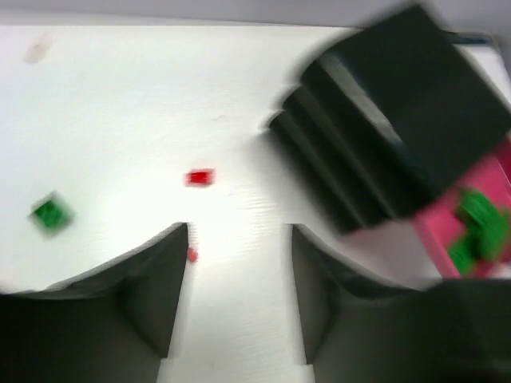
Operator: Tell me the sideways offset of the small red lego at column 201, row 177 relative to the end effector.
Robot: I'd say 62 mm to the left.
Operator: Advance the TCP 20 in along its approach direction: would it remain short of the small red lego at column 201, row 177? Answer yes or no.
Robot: no
